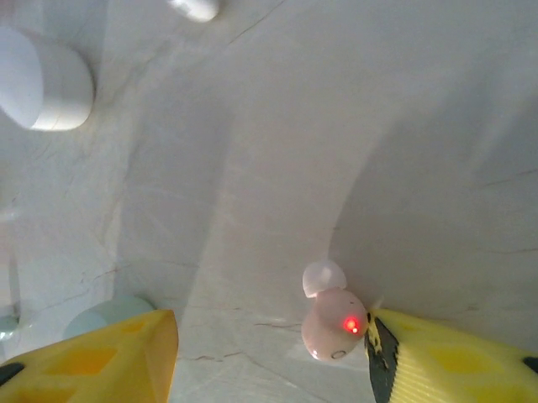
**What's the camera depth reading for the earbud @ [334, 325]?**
about 9.0 centimeters

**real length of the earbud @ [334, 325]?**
about 2.7 centimeters

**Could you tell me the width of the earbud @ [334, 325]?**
about 1.6 centimeters

